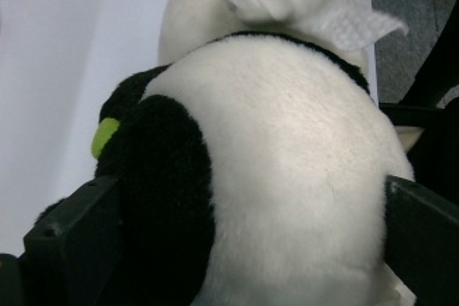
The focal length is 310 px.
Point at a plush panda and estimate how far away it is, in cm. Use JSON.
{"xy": [247, 145], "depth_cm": 8.4}
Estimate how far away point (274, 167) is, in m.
0.083
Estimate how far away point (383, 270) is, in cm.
8.9
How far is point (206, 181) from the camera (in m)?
0.086
